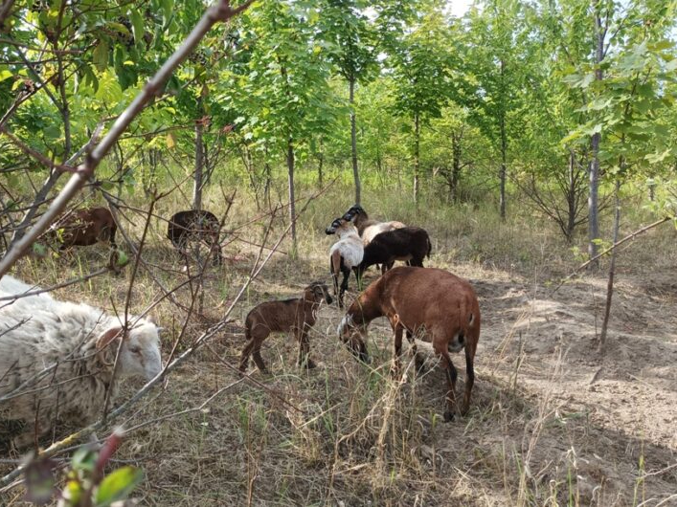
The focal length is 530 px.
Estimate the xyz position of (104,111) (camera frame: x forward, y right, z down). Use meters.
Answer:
(6.09, -2.76, -1.68)

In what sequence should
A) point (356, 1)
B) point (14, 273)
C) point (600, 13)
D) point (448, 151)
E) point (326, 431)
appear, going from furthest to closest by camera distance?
point (448, 151)
point (600, 13)
point (14, 273)
point (356, 1)
point (326, 431)

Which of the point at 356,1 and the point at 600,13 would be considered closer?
the point at 356,1

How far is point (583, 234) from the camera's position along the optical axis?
11589 millimetres

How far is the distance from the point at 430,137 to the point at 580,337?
25.3 feet

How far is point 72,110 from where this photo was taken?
542 centimetres

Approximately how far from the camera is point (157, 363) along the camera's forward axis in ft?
11.6

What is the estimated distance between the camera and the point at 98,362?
3.45 meters

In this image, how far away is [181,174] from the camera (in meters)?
12.9

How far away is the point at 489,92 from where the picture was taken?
37.0 feet

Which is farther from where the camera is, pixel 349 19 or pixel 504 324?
pixel 349 19

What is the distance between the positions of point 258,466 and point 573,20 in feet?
25.0

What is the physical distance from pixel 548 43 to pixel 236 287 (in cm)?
597

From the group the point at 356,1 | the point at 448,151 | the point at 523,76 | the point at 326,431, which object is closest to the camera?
the point at 326,431

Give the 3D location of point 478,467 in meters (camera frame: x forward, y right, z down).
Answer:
(3.69, 0.96, 1.47)

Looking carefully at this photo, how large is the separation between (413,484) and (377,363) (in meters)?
1.43

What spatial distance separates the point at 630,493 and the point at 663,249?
8.43 meters

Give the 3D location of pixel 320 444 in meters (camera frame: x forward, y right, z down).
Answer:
(3.72, -0.13, 1.35)

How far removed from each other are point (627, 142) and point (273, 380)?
11.7ft

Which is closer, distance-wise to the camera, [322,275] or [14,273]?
[14,273]

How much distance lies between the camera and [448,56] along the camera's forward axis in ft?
34.8

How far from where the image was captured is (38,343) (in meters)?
3.33

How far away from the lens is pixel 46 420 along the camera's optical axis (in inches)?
131
